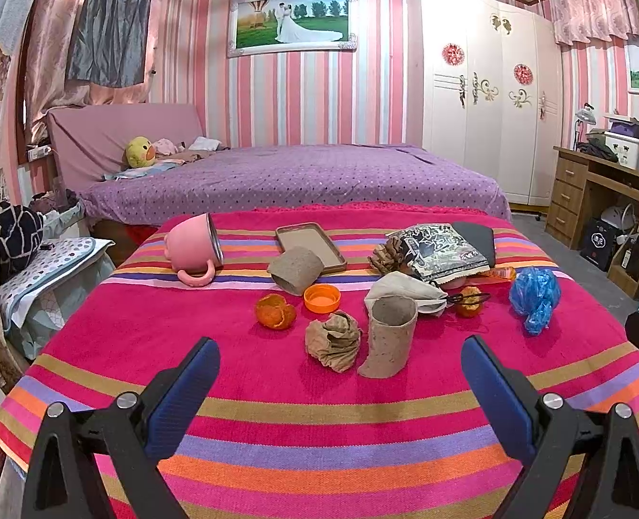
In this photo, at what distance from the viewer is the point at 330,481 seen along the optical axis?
0.486 feet

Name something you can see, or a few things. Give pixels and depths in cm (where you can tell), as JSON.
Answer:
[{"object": "crumpled blue plastic bag", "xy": [535, 297], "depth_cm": 24.6}, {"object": "striped pink cloth", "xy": [290, 411], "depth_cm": 19.9}, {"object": "phone case", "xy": [310, 245]}, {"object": "orange lid", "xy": [321, 297], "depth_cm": 33.6}, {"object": "beige cloth", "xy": [406, 289]}, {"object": "purple bed", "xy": [290, 177], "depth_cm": 116.6}]

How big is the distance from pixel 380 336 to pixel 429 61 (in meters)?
2.600

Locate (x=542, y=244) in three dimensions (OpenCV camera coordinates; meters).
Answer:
(1.631, -0.105, 1.718)

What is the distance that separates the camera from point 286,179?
1.143 meters

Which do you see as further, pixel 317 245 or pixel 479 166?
pixel 479 166

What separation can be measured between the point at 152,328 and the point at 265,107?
300.2 cm

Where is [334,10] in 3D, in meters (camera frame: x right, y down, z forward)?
(0.106, -2.554, 2.229)

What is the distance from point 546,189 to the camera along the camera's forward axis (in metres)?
2.295

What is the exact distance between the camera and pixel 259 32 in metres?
2.366

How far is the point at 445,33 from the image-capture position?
1.816 metres

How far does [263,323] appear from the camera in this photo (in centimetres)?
28.6

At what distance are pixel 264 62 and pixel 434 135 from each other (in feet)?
6.147

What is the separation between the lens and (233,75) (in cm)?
259.7

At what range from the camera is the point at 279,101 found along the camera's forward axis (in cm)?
272.8

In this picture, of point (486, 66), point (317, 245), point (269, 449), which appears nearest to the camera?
point (269, 449)

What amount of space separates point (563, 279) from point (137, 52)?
100.22 inches

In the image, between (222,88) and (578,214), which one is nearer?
(578,214)
